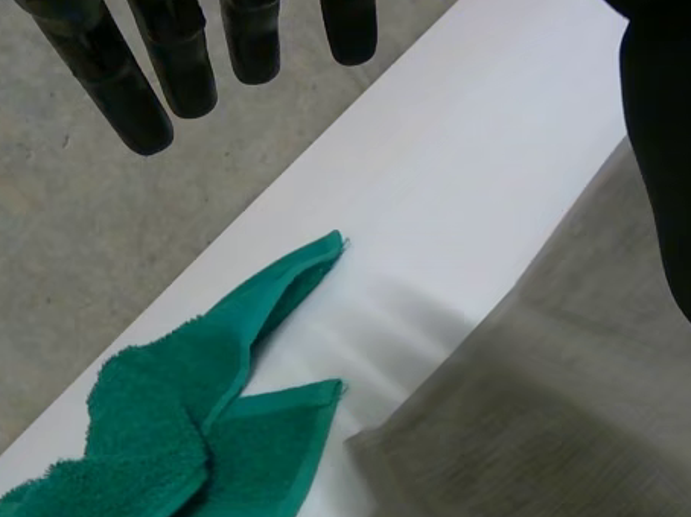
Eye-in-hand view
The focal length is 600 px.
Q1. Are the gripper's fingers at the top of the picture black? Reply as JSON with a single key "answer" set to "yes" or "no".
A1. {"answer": "yes"}

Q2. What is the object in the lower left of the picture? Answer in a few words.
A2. A green towel

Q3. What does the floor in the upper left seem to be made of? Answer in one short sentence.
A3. The floor seems to be made of concrete.

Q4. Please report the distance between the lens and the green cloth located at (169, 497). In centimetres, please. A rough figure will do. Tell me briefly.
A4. The camera is 26 centimeters from the green cloth located at (169, 497).

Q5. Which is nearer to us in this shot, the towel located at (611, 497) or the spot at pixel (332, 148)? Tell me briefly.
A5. The towel located at (611, 497) is closer to the camera.

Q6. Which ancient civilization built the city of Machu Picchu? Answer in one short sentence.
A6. Machu Picchu was built by the Inca.

